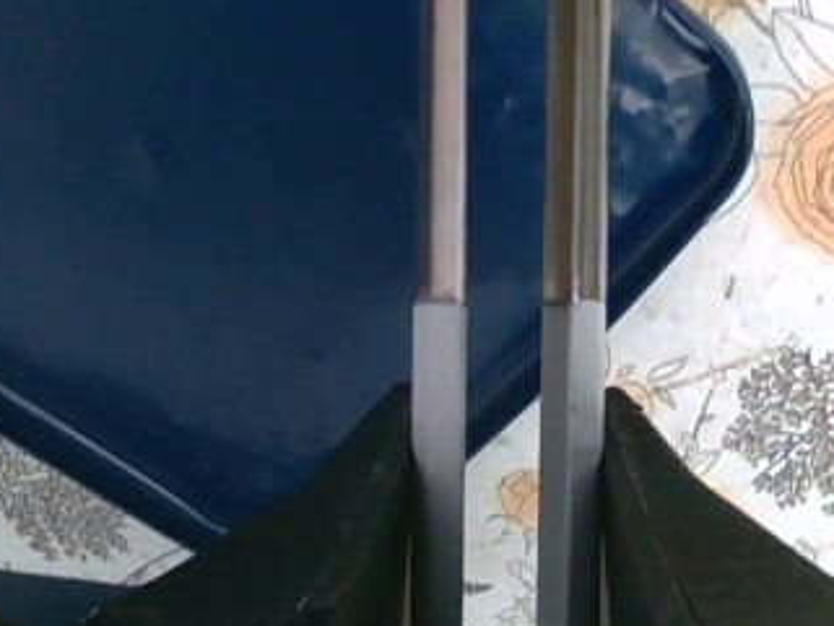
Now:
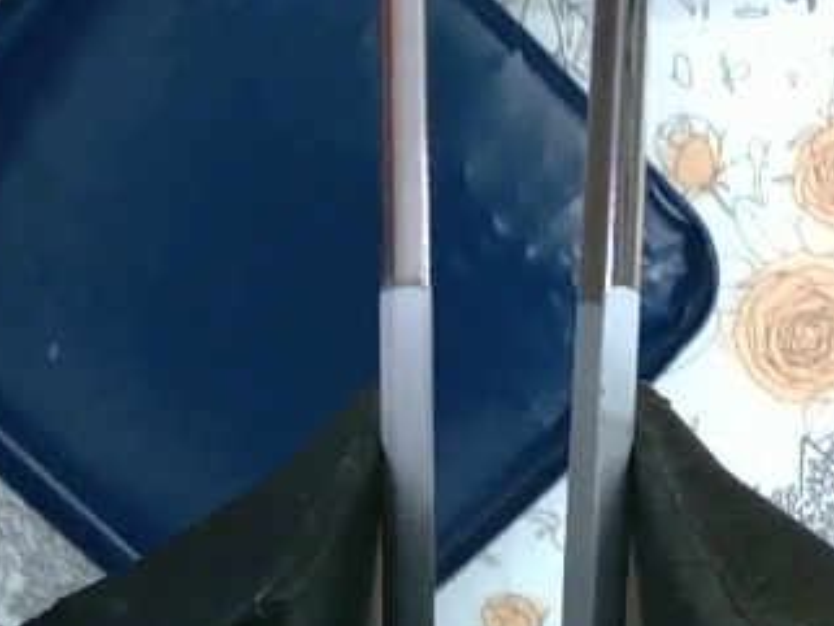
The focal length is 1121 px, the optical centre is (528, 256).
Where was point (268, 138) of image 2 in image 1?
out of view
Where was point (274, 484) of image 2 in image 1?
on the gripper
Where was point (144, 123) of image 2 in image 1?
out of view
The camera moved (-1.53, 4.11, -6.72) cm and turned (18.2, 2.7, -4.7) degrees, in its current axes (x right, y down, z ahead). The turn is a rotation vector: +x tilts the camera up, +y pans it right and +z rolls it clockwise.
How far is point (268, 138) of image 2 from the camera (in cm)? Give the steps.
Match in image 1: out of view, so can't triangulate
Estimated depth ≈ 29.4 cm
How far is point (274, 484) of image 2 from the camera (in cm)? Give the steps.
Match in image 1: it moves with the camera, so can't triangulate
Estimated depth ≈ 10.4 cm
